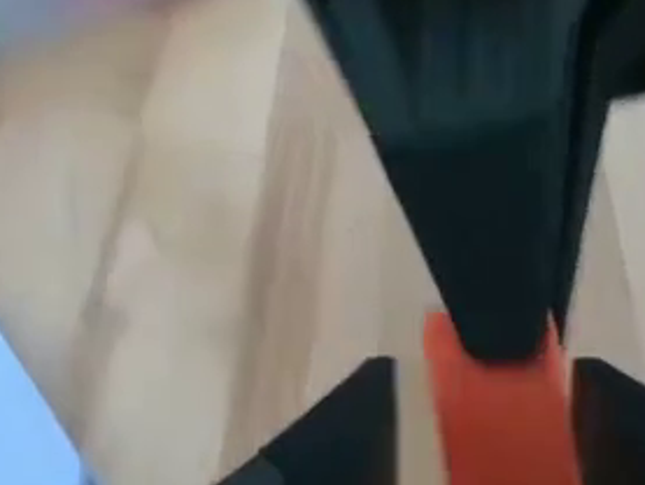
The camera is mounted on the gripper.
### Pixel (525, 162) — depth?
Depth: 0.106 m.

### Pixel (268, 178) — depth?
Depth: 0.284 m.

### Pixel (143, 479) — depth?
Depth: 0.212 m.

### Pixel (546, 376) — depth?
Depth: 0.108 m.

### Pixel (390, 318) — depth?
Depth: 0.252 m.

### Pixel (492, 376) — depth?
Depth: 0.110 m.

